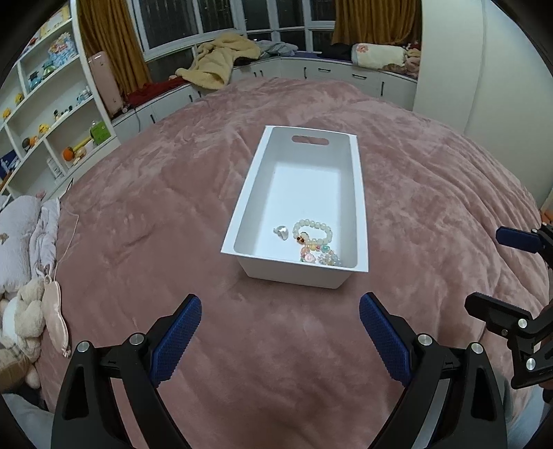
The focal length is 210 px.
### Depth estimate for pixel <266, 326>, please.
29.6 centimetres

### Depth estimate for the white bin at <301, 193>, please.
42.5 centimetres

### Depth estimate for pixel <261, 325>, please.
29.8 centimetres

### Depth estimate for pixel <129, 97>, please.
108.0 centimetres

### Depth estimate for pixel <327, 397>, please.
22.5 centimetres

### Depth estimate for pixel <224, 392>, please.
24.0 centimetres

